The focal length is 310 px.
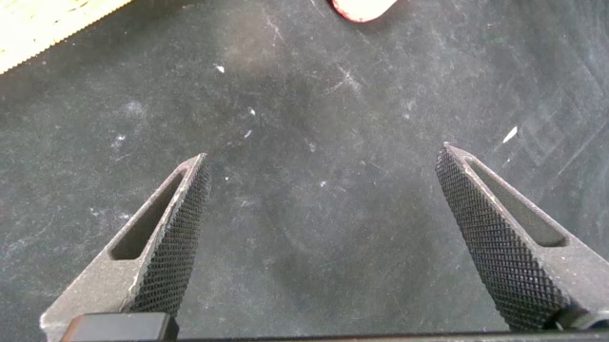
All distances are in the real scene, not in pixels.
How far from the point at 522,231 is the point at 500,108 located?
0.25 meters

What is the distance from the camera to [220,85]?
214 mm

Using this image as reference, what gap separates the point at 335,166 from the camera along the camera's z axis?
0.763 ft

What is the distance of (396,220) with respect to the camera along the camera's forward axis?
0.798 feet

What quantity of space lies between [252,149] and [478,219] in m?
0.15

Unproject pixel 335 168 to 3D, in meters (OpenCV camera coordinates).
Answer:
(0.028, -0.001, 0.233)

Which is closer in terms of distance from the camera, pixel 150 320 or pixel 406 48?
pixel 150 320

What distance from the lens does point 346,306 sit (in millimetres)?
226

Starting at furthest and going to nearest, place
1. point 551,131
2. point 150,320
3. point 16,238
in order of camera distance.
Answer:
point 551,131, point 16,238, point 150,320

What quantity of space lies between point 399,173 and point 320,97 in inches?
3.46

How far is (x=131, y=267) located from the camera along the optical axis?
7.2 cm

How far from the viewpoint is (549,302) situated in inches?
2.70

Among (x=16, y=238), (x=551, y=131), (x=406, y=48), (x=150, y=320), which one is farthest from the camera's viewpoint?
(x=551, y=131)

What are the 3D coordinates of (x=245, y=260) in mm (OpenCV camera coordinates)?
(-36, 62, 208)

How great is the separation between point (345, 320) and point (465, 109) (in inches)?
8.10

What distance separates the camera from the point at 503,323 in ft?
0.87

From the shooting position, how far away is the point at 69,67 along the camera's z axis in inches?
7.43

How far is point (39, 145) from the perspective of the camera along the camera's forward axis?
7.11 inches

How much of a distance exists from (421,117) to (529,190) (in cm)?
13.3

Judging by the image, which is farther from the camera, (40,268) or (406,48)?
(406,48)

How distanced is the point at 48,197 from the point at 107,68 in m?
0.09

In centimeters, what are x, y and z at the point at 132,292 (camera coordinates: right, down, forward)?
(-3.6, 2.7, 6.7)

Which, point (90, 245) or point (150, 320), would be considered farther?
point (90, 245)
